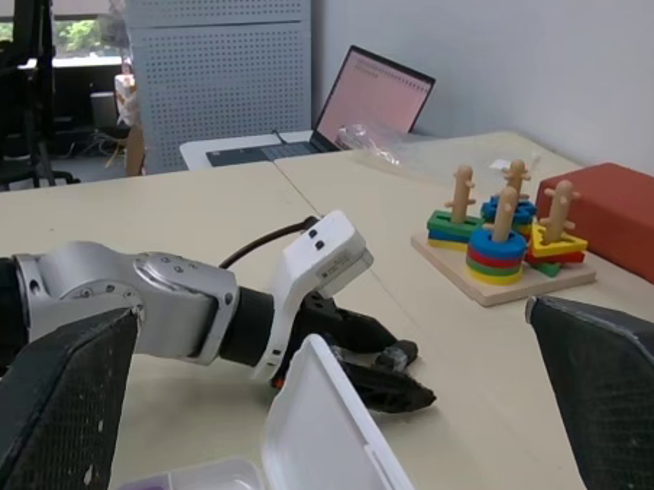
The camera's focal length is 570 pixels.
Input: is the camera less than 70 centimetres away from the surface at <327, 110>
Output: no
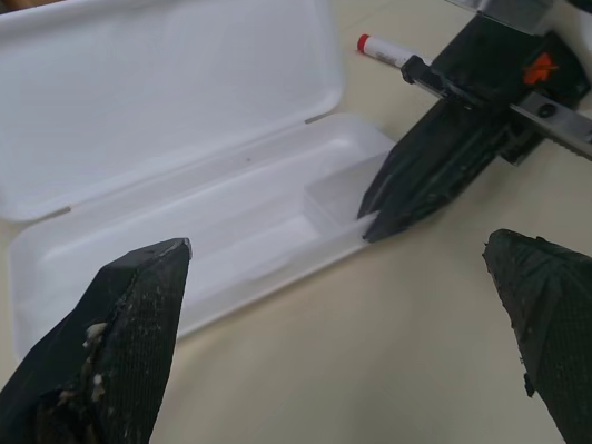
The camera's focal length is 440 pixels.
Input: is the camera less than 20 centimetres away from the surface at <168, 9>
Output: no
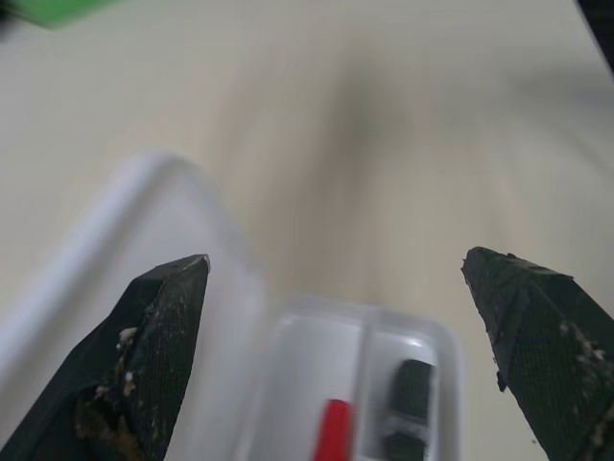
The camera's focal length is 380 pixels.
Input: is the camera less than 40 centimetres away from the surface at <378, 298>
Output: yes
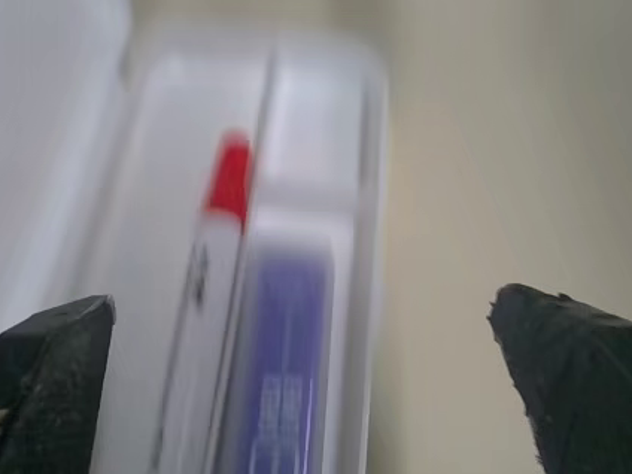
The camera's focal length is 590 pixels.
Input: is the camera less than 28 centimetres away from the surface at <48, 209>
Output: yes
